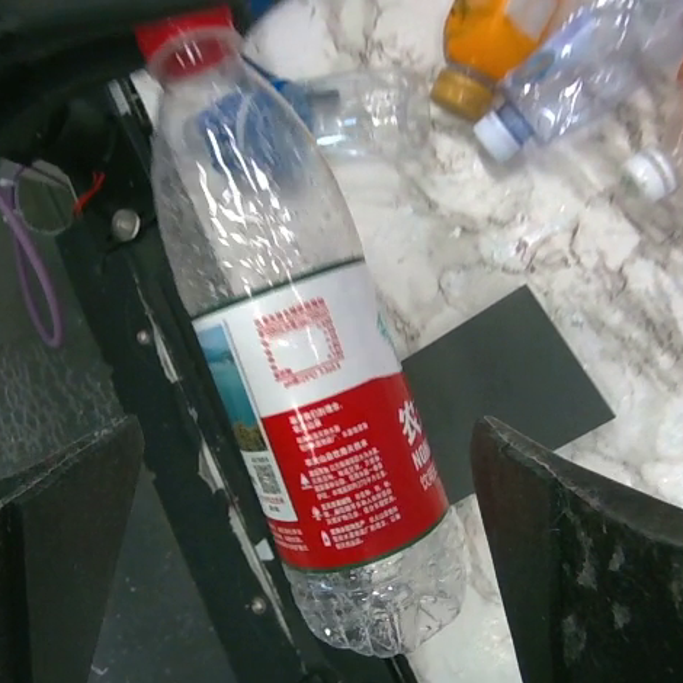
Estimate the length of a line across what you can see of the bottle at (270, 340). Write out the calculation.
Real size: about 5.7 cm
Edges: (208, 363), (375, 304)
Size in pixels = sqrt((375 - 208)^2 + (363 - 304)^2) = 177 px
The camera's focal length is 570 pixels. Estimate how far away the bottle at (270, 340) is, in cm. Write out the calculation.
Distance from the camera = focal length * real size / size in pixels = 570 * 5.7 / 177 = 18.4 cm
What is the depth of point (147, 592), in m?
0.480
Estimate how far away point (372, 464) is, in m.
0.172
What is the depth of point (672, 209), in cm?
36.0
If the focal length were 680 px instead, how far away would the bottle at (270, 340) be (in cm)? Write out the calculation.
Distance from the camera = focal length * real size / size in pixels = 680 * 5.7 / 177 = 21.9 cm
